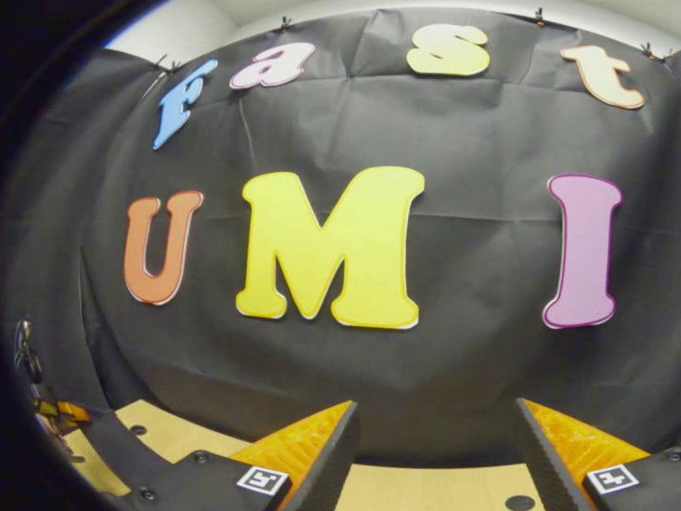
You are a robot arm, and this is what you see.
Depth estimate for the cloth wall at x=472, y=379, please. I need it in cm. Depth: 48 centimeters.
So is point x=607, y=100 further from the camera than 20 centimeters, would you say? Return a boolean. True
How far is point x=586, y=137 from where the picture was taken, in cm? Looks like 44 centimeters.
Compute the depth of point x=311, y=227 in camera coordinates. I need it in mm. 589 millimeters or so.
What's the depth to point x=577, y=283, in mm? It's roughly 411 millimeters from the lens.
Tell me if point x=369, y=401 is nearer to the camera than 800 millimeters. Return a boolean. True
